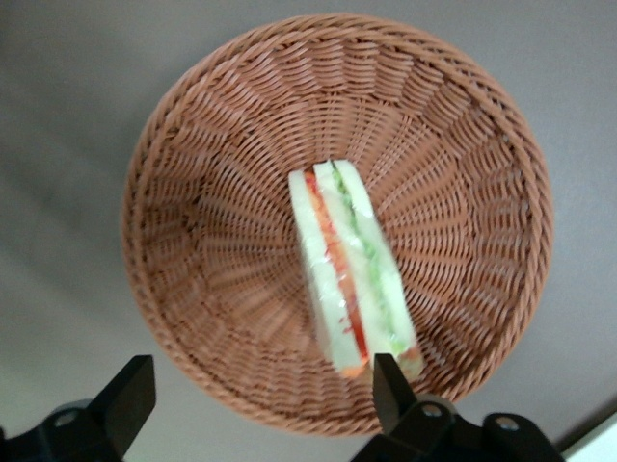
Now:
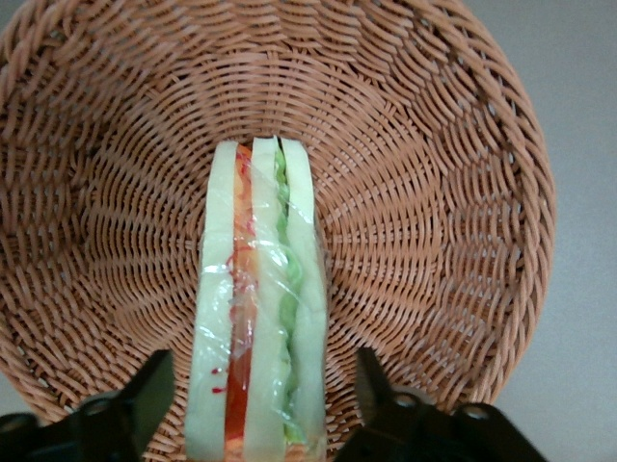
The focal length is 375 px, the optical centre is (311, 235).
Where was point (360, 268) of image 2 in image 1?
[409, 242]
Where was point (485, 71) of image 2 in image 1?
[472, 85]
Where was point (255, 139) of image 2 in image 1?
[315, 165]
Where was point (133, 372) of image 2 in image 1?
[257, 354]
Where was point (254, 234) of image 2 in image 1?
[336, 233]
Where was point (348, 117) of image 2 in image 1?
[377, 133]
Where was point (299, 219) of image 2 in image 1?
[363, 217]
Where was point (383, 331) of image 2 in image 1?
[437, 286]
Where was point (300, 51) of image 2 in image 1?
[332, 94]
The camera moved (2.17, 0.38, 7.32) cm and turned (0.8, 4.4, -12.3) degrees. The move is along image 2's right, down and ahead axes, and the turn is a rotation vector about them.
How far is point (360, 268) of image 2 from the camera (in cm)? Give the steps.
Match in image 1: (409, 242)
Lens distortion: small
Without the rotation = (409, 242) rotated by (-0.8, -4.4, 12.3) degrees = (375, 264)
Shift in x = 375 − 360 = 15 px
Pixels from centre = 375 − 311 = 64 px
Depth = (focal length × move right − pixels from centre × move ahead) ÷ shift = (375 × 2.17 − 64 × 7.32) ÷ 15 = (813.75 − 468.48) ÷ 15 = 345.27 ÷ 15 = 23.0 cm
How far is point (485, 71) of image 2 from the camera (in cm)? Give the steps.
Match in image 1: (472, 85)
Lens distortion: small
Without the rotation = (472, 85) rotated by (-0.8, -4.4, 12.3) degrees = (465, 129)
Shift in y = 129 − 71 = 58 px
Pixels from centre = 129 − 235 = -106 px
Depth = (focal length × move down − pixels from centre × move ahead) ÷ shift = (375 × 0.38 − (-106) × 7.32) ÷ 58 = (142.5 − (-775.92)) ÷ 58 = 918.42 ÷ 58 = 15.8 cm
